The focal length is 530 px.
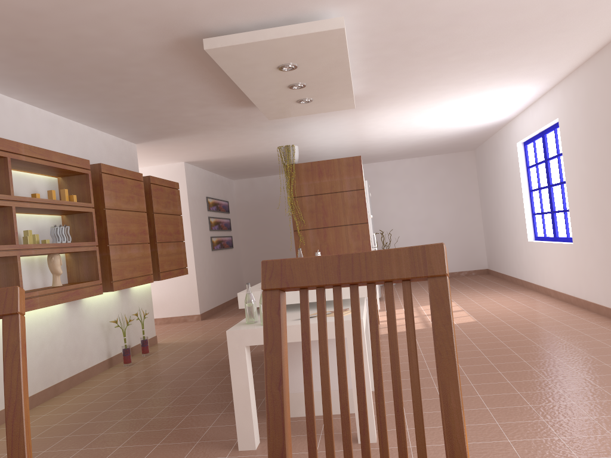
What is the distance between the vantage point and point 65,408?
13.3 feet

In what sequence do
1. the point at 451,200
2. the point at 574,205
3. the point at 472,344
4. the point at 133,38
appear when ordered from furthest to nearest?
1. the point at 451,200
2. the point at 574,205
3. the point at 472,344
4. the point at 133,38

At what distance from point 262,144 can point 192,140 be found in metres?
1.14

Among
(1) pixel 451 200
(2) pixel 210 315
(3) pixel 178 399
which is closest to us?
(3) pixel 178 399

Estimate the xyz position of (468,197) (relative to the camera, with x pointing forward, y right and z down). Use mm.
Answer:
(10669, 3278, -644)

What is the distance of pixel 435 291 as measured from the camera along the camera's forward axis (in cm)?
87

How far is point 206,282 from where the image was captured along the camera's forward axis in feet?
28.6

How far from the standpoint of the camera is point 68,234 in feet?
14.6

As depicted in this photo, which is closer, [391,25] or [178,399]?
[391,25]

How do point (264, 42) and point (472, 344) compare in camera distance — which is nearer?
point (264, 42)

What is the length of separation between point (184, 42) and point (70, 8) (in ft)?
2.67

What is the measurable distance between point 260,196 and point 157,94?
6.57 meters

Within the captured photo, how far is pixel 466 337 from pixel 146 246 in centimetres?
342

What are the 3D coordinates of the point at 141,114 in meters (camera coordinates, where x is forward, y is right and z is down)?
(5.24, -1.63, -1.14)

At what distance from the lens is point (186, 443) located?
3.03 meters

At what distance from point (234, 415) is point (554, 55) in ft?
13.5

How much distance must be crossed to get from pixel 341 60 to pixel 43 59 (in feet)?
6.76

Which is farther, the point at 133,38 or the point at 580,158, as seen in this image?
the point at 580,158

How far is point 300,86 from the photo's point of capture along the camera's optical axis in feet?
14.4

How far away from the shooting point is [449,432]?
83cm

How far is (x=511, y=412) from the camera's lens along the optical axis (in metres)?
2.97

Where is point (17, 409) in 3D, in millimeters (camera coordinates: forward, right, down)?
(1006, -549, 344)

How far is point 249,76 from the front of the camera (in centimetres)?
400
